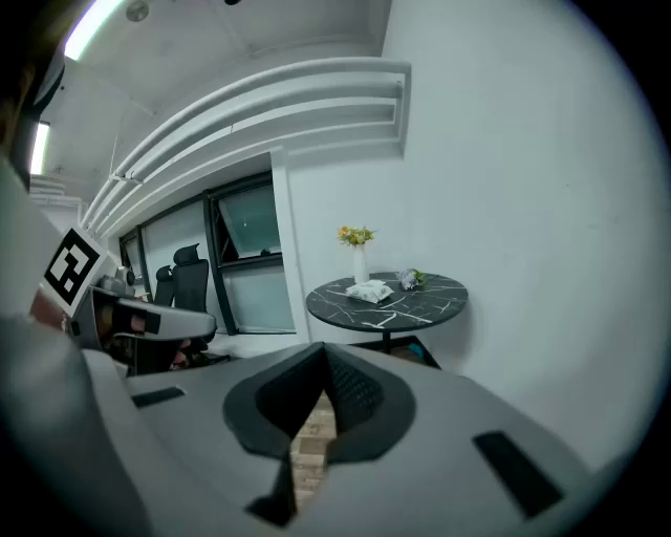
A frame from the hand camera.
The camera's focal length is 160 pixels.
please estimate depth for the pack at 368,292
(a) 109.5 centimeters (b) 65.2 centimeters
-> (b) 65.2 centimeters
please estimate depth for point 319,270
(a) 59.6 centimeters (b) 124.3 centimeters (c) 541.2 centimeters (d) 259.4 centimeters
-> (b) 124.3 centimeters
please estimate depth for point 440,329
(a) 87.9 centimeters (b) 172.7 centimeters
-> (a) 87.9 centimeters
please estimate depth for point 397,158
(a) 329.1 centimeters (b) 107.3 centimeters (c) 61.2 centimeters (d) 187.9 centimeters
-> (b) 107.3 centimeters
please estimate depth for point 452,298
(a) 27.3 centimeters (b) 53.2 centimeters (c) 14.0 centimeters
-> (b) 53.2 centimeters
